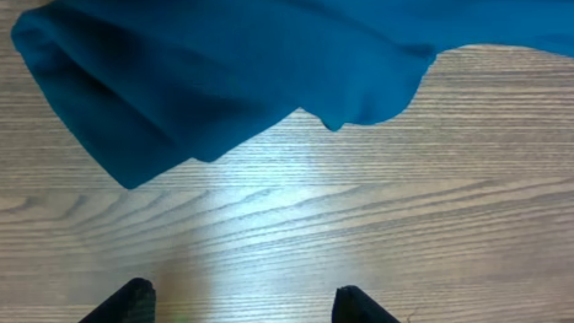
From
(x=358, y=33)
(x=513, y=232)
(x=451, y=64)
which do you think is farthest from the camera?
(x=513, y=232)

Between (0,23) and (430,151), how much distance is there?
0.303 metres

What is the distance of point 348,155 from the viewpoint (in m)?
0.305

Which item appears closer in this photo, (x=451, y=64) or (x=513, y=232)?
(x=451, y=64)

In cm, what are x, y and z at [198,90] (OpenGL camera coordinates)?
(-5.8, 4.7, -25.8)

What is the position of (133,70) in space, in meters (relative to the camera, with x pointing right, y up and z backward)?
(-0.097, 0.057, -0.243)

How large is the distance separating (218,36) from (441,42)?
14.5 cm

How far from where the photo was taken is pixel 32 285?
32.6cm

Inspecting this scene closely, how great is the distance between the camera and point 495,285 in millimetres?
410

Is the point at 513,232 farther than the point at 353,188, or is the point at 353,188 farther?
the point at 513,232

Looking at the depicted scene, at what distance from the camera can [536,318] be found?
1.472 ft

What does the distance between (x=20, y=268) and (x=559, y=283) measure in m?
0.505

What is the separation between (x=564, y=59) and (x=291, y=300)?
0.288 meters

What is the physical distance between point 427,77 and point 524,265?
23.4 cm

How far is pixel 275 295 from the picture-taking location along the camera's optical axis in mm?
374

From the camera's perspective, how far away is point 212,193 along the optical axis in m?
0.304

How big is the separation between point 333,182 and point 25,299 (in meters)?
0.289

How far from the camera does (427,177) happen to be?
32.7 cm

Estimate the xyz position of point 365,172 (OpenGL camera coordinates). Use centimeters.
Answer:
(6.0, -0.9, -31.6)

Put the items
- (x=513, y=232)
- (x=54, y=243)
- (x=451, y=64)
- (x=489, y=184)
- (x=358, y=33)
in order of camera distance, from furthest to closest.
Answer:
(x=513, y=232) > (x=489, y=184) > (x=54, y=243) > (x=451, y=64) > (x=358, y=33)

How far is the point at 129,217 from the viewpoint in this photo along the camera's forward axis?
30.5cm

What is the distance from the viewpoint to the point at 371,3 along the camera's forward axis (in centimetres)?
24.9
